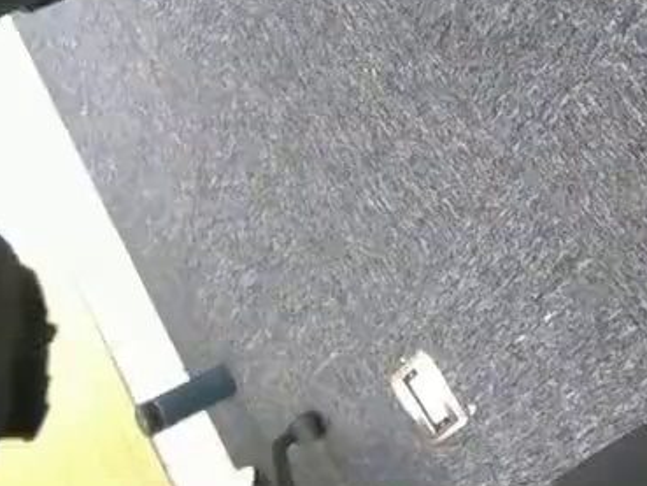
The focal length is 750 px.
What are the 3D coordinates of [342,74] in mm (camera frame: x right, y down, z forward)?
(28, -233, 1040)

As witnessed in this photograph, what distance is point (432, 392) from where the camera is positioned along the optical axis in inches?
43.55

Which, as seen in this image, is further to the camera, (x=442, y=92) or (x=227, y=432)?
(x=227, y=432)

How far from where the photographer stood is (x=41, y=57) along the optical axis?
2.12 metres

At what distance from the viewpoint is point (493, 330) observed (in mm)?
952

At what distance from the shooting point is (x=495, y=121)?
82.7cm

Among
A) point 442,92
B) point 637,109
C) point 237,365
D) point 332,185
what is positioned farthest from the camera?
point 237,365

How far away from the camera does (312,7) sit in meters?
1.05

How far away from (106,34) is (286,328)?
2.552 feet

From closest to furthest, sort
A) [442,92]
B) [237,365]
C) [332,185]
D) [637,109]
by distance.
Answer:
[637,109] → [442,92] → [332,185] → [237,365]

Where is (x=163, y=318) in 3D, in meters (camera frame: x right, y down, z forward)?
(-0.370, 0.176, 1.929)

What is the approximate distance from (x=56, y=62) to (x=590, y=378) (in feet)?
5.44

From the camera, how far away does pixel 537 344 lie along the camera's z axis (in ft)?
2.93

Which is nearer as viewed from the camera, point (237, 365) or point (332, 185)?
point (332, 185)

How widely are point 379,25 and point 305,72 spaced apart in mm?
197

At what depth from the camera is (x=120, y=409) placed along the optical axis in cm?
181.9

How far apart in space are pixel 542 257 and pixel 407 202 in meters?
0.23

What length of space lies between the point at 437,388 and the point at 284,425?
52.6cm

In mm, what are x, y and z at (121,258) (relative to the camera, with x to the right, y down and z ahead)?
(-482, 33, 1981)

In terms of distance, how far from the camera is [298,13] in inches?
42.48

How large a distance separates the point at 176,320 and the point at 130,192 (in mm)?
319

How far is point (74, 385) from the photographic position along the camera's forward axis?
181.7 cm

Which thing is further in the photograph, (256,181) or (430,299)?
(256,181)
